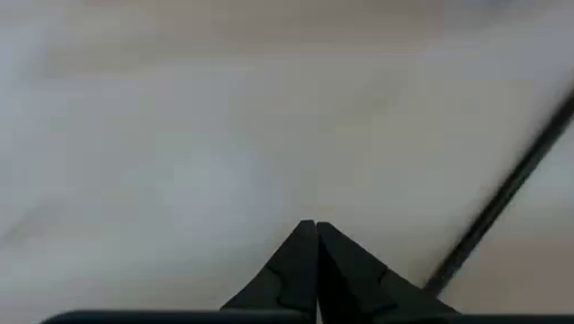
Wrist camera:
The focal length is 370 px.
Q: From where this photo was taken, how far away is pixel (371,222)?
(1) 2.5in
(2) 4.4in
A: 2
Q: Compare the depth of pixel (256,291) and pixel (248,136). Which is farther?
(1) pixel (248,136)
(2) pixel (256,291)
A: 1
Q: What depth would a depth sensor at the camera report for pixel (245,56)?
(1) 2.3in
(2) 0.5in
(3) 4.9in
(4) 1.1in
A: 3
